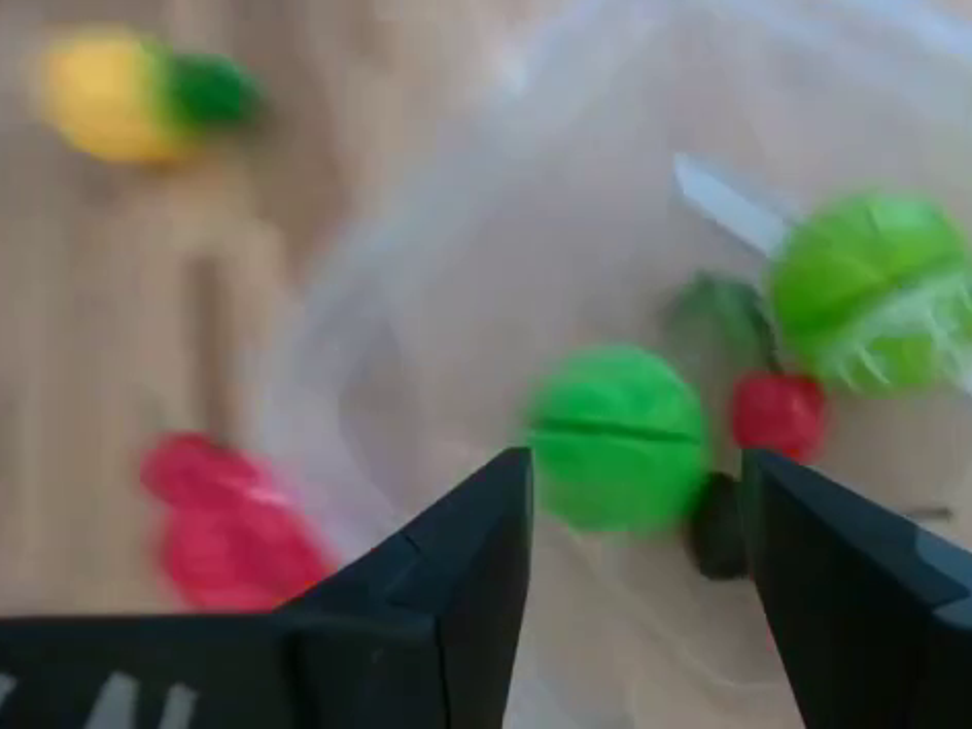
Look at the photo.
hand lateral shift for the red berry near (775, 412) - 0.040 metres right.
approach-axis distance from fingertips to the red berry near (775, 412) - 0.060 metres.
